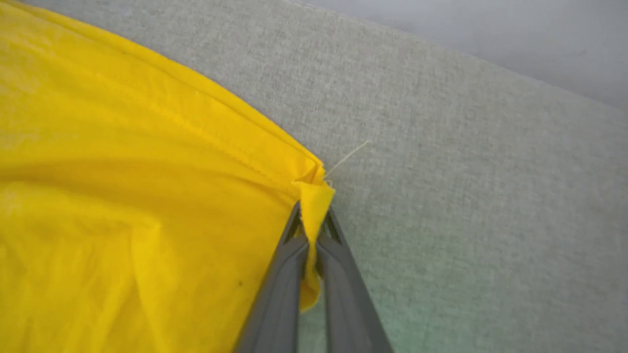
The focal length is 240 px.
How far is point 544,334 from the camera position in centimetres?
11.5

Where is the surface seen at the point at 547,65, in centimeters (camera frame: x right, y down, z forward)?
(23.4, -10.9, 22.7)

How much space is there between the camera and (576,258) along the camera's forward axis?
128 mm

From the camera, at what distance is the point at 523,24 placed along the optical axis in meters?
0.20

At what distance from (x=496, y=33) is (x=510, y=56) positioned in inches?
1.50

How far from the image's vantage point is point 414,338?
112 mm

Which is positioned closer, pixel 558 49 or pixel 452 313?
pixel 452 313

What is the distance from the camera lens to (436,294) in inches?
4.52

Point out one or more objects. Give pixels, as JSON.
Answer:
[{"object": "table", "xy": [466, 171]}, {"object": "garment", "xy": [122, 171]}]

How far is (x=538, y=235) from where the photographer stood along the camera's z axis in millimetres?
127

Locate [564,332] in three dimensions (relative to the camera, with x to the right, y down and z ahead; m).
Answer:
(0.131, 0.081, 0.116)

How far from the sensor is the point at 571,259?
0.418 feet

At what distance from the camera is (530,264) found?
0.12m

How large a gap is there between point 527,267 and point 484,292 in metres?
0.03

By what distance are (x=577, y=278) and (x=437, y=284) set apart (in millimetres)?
87

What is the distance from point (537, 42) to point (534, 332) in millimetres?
239
